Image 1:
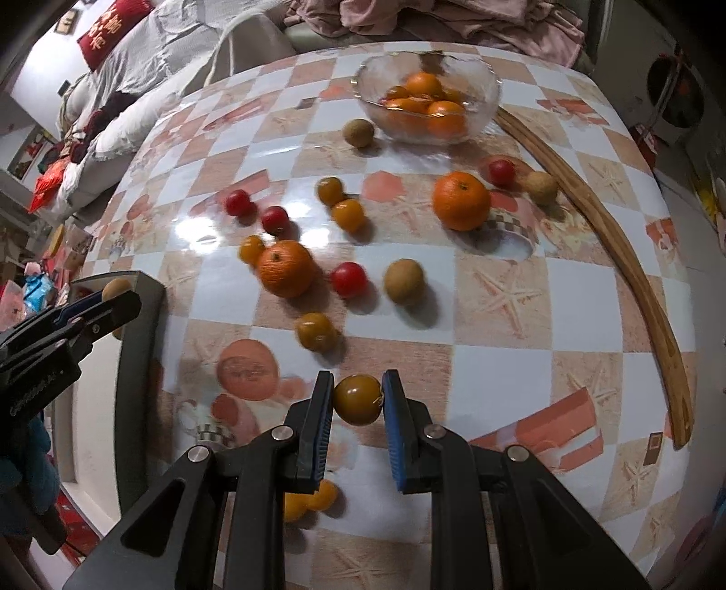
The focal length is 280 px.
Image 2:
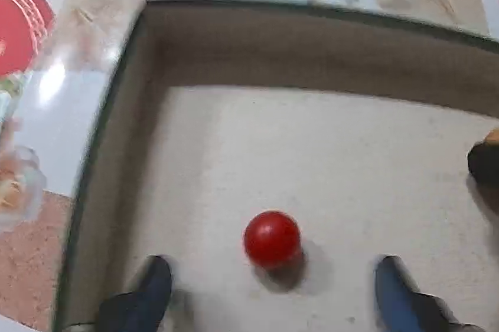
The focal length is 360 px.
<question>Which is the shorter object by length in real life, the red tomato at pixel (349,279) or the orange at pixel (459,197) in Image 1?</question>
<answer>the red tomato</answer>
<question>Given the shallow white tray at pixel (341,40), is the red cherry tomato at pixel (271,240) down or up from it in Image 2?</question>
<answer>down</answer>
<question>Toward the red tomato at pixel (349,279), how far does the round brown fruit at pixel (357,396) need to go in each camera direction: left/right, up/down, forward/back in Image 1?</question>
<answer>left by 0.4 cm; up by 5.1 cm; forward by 5.2 cm</answer>
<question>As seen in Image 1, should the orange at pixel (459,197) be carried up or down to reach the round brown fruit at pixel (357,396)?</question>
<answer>down</answer>
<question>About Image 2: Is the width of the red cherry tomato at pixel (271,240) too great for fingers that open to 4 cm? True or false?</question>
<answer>false</answer>
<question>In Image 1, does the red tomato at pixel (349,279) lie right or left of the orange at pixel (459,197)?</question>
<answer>left</answer>
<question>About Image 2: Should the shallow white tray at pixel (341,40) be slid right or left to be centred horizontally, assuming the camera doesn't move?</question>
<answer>left</answer>
